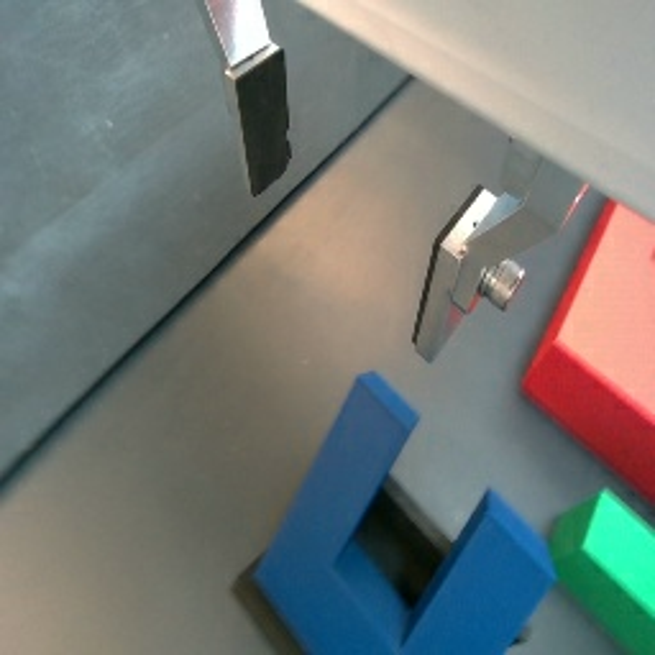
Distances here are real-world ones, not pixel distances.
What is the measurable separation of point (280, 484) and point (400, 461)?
0.081 metres

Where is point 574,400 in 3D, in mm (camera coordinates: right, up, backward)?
(168, -36, -261)

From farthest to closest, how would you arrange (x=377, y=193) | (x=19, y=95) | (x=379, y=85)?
(x=379, y=85) → (x=377, y=193) → (x=19, y=95)

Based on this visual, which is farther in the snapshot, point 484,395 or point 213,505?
point 484,395

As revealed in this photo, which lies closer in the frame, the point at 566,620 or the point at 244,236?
the point at 566,620

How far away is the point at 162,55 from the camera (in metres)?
0.296

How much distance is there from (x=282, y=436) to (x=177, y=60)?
22.7cm

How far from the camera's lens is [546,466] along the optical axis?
271mm

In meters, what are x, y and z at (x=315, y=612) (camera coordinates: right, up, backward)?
(-0.002, -0.105, -0.194)

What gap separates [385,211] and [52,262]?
0.855 ft

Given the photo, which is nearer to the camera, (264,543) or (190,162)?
(264,543)

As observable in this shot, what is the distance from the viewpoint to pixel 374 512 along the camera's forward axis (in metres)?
0.245

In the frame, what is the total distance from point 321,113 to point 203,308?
0.585ft

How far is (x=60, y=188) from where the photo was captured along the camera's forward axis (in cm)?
26.2

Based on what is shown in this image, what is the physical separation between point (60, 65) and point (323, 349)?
0.229 meters

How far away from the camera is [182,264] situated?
0.306 metres

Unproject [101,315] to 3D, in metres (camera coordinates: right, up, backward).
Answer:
(-0.152, 0.006, -0.276)

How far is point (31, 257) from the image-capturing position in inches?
10.03

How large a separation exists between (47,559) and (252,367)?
0.151 meters

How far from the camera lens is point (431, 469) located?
26.7cm

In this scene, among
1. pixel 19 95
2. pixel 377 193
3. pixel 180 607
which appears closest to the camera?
pixel 180 607

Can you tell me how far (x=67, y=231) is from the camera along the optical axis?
10.43 inches

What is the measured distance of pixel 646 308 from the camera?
26.2cm
